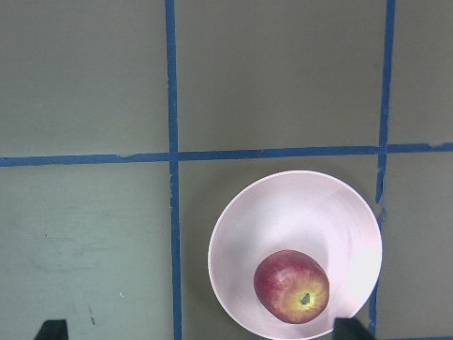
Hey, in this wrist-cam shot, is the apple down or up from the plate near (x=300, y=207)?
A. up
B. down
B

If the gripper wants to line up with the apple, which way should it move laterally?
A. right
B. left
A

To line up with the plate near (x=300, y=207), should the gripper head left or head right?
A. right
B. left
A

